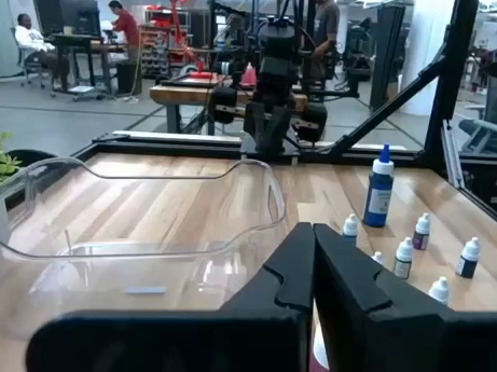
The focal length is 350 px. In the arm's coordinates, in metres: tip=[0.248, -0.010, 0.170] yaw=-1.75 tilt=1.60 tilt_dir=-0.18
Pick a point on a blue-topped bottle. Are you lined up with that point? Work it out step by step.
Blue-topped bottle: at (376, 206)
Spot straight below the gripper: below the image
Offset right in the image ~ 0.117 m
Offset up in the image ~ 0.332 m
Image right, in the arm's axes = (cos(yaw), sin(yaw)) = (cos(-1.75), sin(-1.75)) = (-0.178, -0.984)
Image up, in the arm's axes = (-sin(yaw), cos(yaw)) = (0.984, -0.178)
Move = offset right * image right + offset up * image up = 0.117 * (-0.178, -0.984) + 0.332 * (0.984, -0.178) = (0.306, -0.174) m
New position = tip + move = (0.248, -0.010) + (0.306, -0.174) = (0.554, -0.184) m
Length of the move = sqrt(0.306**2 + (-0.174)**2) = 0.352 m
Lined up (within 0.02 m)? 0.352 >= 0.02, so no
